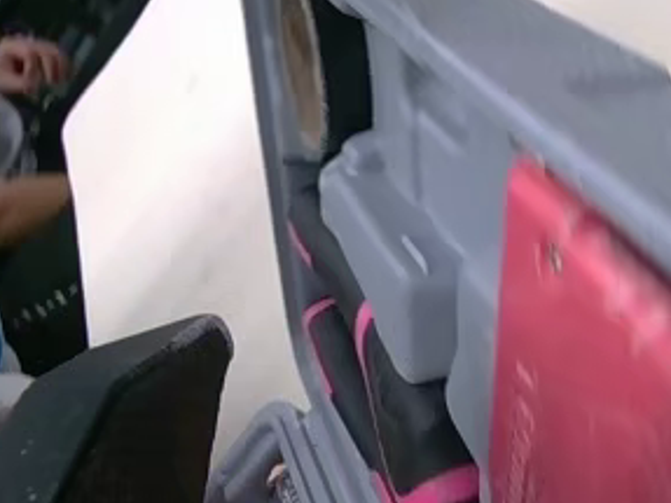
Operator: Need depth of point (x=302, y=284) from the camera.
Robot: Point (x=302, y=284) sits about 19.1 cm away.
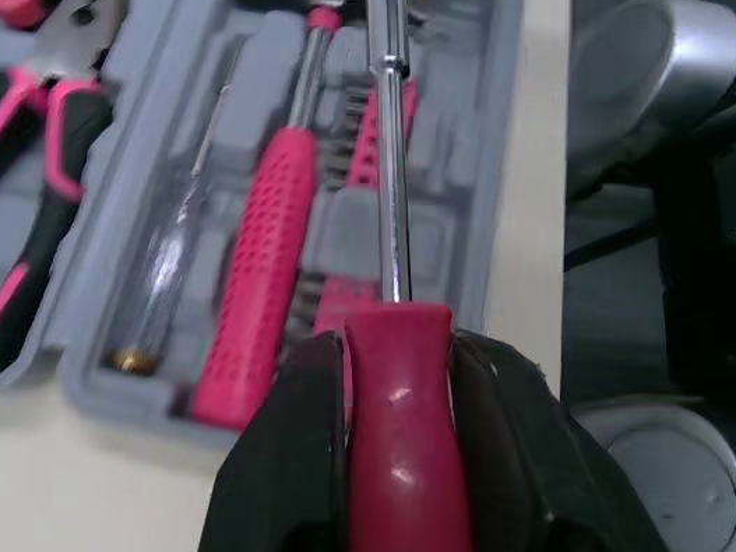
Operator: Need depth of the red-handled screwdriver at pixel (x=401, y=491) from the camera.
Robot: The red-handled screwdriver at pixel (x=401, y=491) sits about 7.6 cm away.
